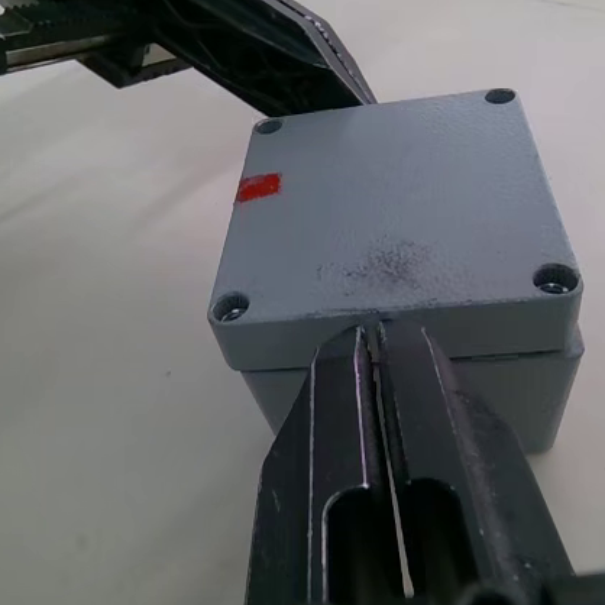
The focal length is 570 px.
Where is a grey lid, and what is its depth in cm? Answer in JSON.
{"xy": [398, 227], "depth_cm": 11.2}
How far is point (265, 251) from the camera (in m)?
0.113
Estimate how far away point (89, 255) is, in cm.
20.3
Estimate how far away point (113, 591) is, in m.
0.122
